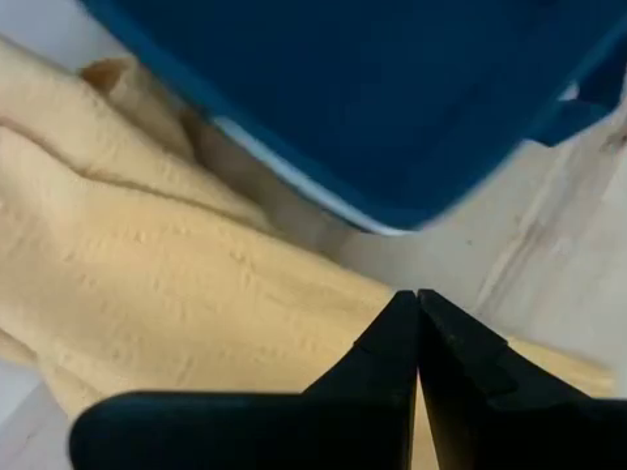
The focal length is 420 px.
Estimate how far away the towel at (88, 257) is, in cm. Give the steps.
True size ≈ 14.4 cm
Opposite edges: (1, 356), (190, 145)
Apparent size = √((190 − 1)² + (356 − 145)²) = 283 px
Distance = focal length × true size ÷ apparent size = 420 × 14.4 ÷ 283 = 21.4 cm
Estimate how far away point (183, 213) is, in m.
0.222
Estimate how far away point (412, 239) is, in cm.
27.6
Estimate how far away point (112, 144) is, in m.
0.216
